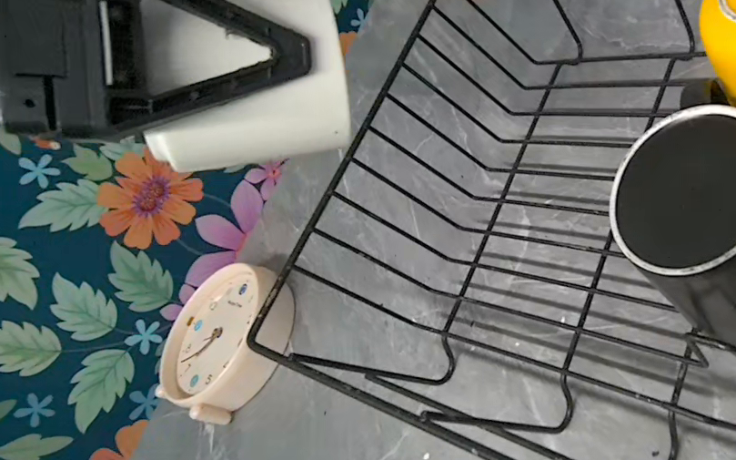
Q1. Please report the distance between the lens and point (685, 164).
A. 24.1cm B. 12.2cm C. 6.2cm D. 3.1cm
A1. A

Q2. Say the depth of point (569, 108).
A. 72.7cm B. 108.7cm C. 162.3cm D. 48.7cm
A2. D

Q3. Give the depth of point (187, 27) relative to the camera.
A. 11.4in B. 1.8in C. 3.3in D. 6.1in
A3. A

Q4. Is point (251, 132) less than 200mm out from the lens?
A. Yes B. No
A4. B

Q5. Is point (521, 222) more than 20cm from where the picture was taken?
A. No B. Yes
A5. B

